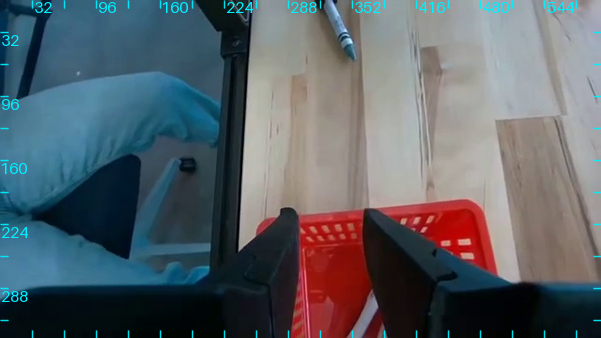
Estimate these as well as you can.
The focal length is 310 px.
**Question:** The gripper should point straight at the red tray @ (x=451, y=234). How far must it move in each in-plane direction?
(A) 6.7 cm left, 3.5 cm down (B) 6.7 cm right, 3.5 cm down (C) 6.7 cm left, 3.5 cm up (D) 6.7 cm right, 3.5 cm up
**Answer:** B

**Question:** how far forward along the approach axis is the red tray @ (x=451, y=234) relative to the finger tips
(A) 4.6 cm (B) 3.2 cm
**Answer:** A

